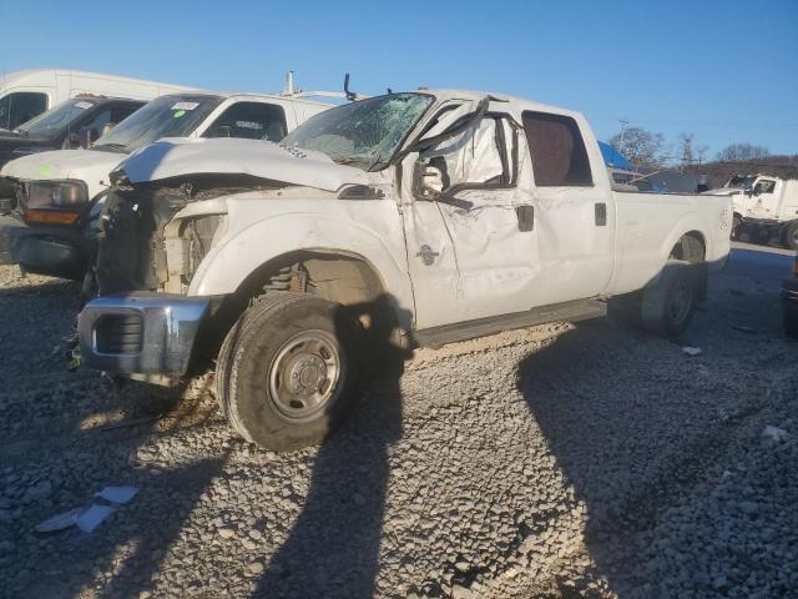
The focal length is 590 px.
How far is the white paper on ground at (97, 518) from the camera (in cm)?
266.2
